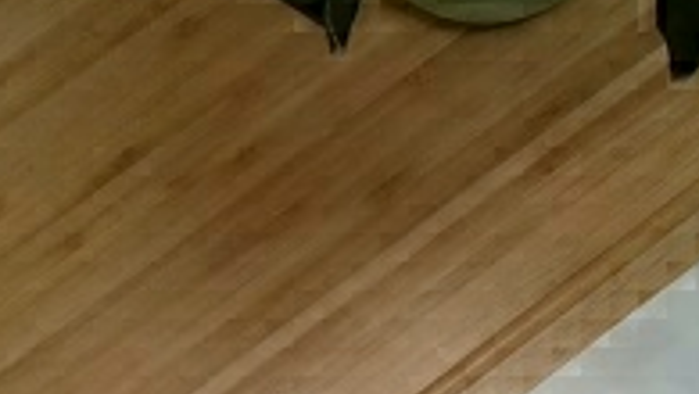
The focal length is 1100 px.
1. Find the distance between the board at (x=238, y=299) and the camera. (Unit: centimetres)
42.6
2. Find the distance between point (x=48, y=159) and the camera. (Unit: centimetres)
43.6
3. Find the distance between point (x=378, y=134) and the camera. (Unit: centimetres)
43.6
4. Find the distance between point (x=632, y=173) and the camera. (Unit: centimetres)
43.8
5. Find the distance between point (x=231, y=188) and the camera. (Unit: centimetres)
43.3
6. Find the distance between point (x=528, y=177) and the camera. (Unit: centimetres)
43.6
